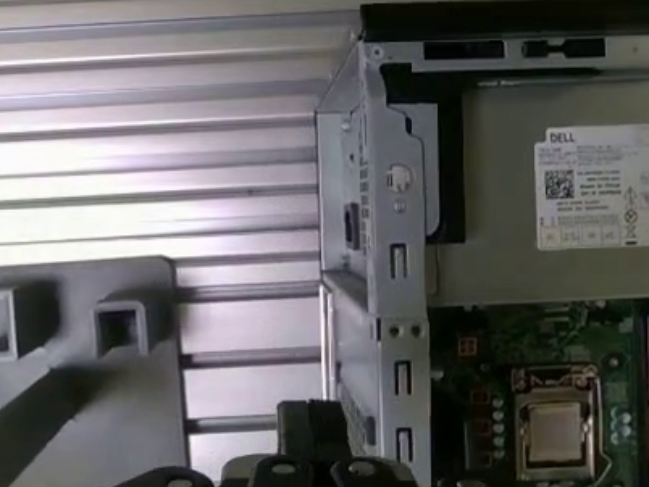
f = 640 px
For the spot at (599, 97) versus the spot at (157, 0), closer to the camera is the spot at (599, 97).
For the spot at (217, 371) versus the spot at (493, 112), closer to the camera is the spot at (493, 112).
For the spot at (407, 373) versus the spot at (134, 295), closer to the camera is the spot at (407, 373).
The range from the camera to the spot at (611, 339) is 38.8 centimetres.
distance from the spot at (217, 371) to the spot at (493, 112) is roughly 22.8 centimetres
